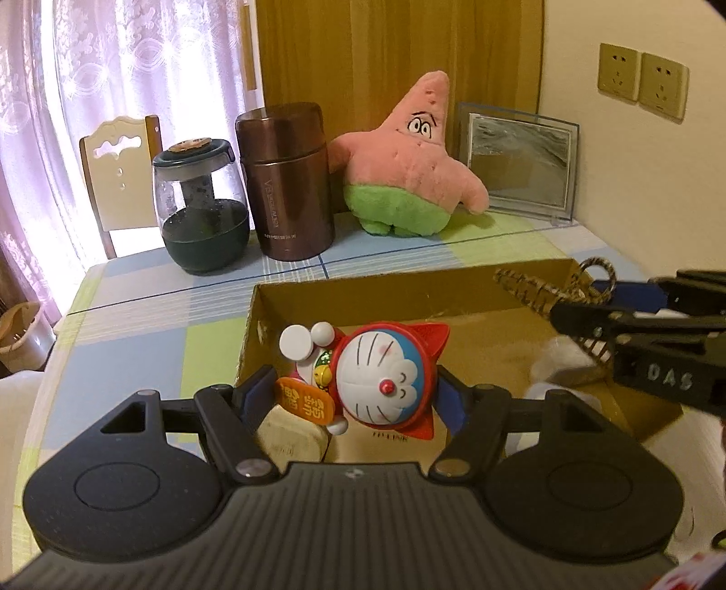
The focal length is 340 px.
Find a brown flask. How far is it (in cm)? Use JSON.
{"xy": [291, 182], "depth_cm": 38.4}
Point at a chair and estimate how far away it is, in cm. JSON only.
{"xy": [118, 173], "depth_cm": 86.7}
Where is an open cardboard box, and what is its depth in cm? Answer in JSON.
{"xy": [318, 297], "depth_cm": 31.4}
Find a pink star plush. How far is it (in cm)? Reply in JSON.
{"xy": [409, 159], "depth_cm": 39.3}
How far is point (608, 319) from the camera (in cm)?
12.8
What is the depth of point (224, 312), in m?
0.366
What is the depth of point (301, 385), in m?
0.131
